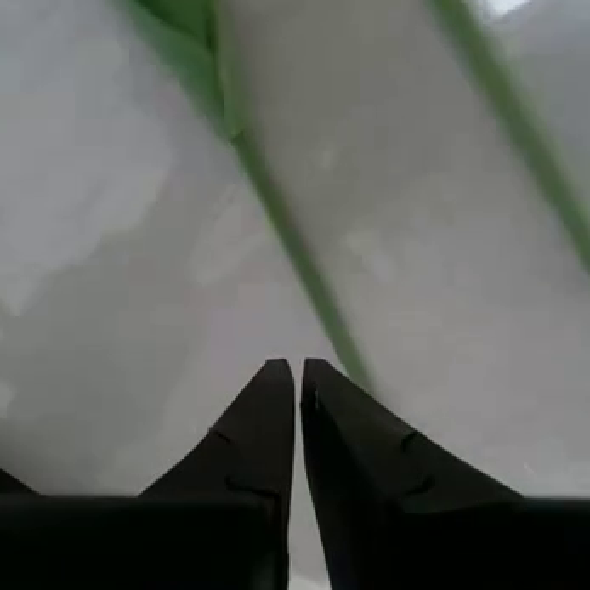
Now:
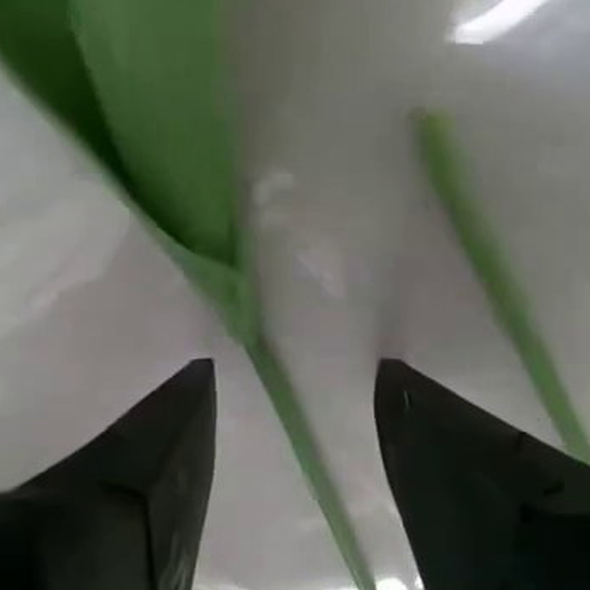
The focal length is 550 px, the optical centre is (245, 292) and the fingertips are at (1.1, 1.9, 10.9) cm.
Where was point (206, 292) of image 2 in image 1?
[195, 92]
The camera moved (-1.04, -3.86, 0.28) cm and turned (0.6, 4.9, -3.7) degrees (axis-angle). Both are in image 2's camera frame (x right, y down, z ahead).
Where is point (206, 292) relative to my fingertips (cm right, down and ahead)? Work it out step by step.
In image 1: (195, 92)
Lens distortion: small
Corrected for the turn = (195, 92) rotated by (-0.6, -4.9, 3.7) degrees = (160, 92)
Shift in y = 92 − 292 = -200 px
Pixels from centre = 92 − 292 = -200 px
Depth = (focal length × move down − pixels from centre × move ahead) / shift = (550 × (-3.86) − (-200) × 0.28) / (-200) = (-2123 − (-56)) / (-200) = -2067 / (-200) = 10.3 cm
Right of the camera = (x − centre x) × depth / focal length = (206 − 245) × 10.3 / 550 = -0.7 cm
Down from the camera = (y − centre y) × depth / focal length = (292 − 292) × 10.3 / 550 = 0.0 cm
From the fingertips = (right, down, depth) − fingertips = (-0.7, 0.0, 10.3) − (1.1, 1.9, 10.9) = (-1.8, -1.9, -0.6) cm
Between the fingers? no
